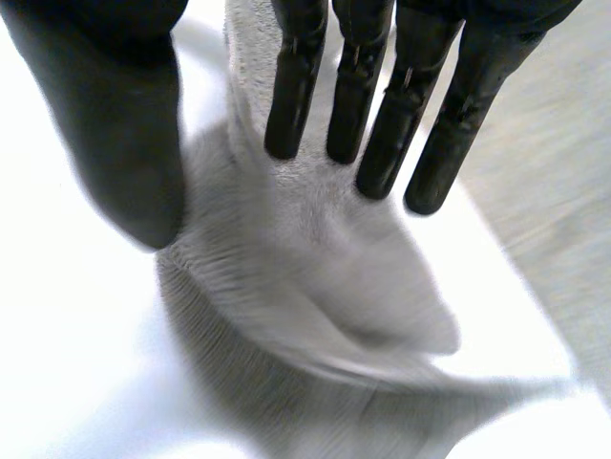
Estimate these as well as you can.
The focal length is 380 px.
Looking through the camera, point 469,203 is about 69.5 cm away.
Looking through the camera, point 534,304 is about 60.3 cm away.
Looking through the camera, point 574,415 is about 48.4 cm away.
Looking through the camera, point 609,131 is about 55.8 cm away.
